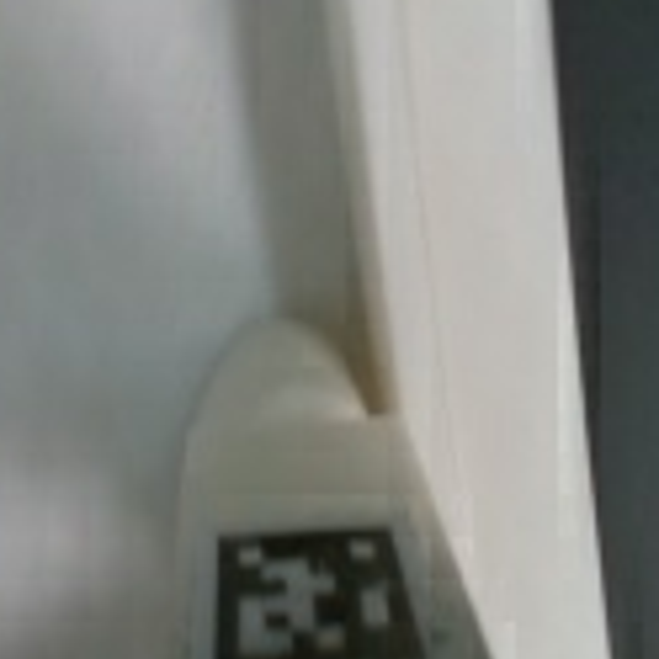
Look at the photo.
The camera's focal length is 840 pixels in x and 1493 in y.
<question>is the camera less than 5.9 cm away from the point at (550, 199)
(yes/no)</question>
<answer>no</answer>
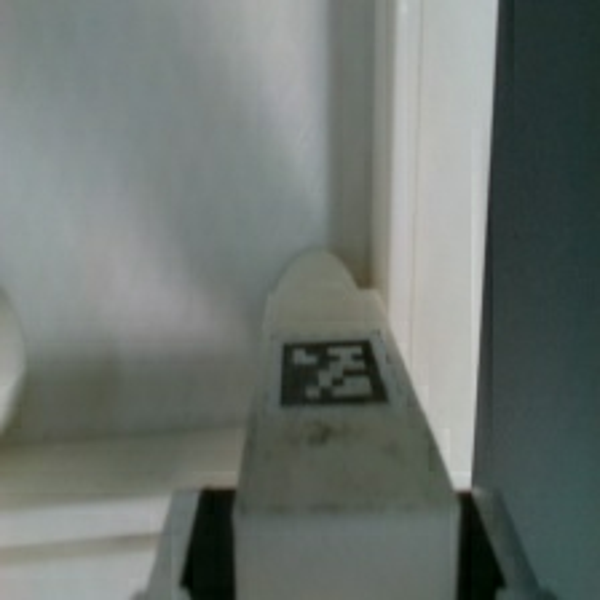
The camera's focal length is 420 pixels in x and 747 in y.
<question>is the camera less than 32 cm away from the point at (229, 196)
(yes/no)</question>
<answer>yes</answer>
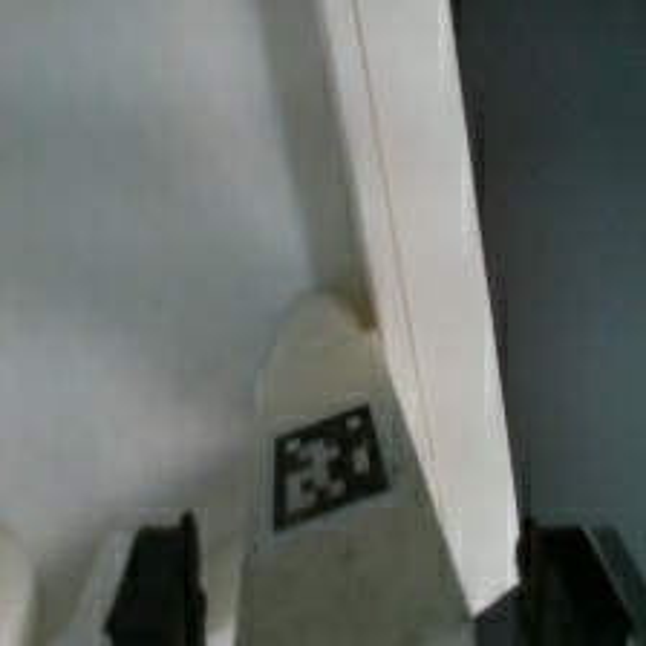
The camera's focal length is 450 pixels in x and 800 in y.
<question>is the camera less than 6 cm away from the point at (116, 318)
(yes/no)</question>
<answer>no</answer>
